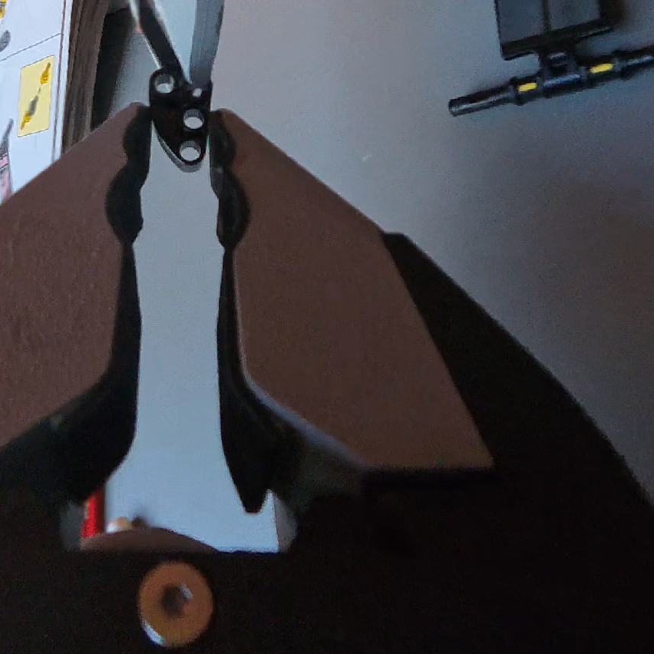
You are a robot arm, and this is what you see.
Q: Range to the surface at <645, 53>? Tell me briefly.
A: 144 mm, roughly.
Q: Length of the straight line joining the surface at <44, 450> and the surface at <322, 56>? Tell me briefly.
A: Close to 178 mm.
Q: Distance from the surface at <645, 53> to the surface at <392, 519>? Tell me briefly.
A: Roughly 125 mm.
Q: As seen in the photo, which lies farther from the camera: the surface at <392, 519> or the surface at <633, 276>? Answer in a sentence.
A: That's the surface at <633, 276>.
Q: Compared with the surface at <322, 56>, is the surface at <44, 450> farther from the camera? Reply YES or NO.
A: NO
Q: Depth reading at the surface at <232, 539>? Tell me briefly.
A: Close to 196 mm.
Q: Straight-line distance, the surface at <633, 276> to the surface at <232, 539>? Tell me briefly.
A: About 125 mm.
